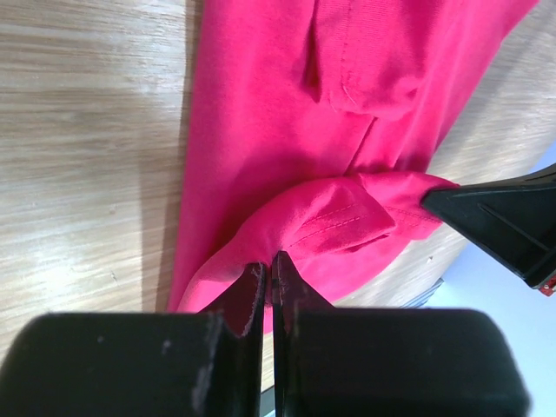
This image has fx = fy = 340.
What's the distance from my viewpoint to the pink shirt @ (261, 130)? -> About 14.9 cm
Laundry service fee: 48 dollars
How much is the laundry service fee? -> The laundry service fee is 48 dollars.
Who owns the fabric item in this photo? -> The photo can't tell us who owns it.
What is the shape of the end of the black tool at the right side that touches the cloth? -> Tapered, narrowing towards the cloth
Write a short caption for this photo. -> Grippers handling pink fabric
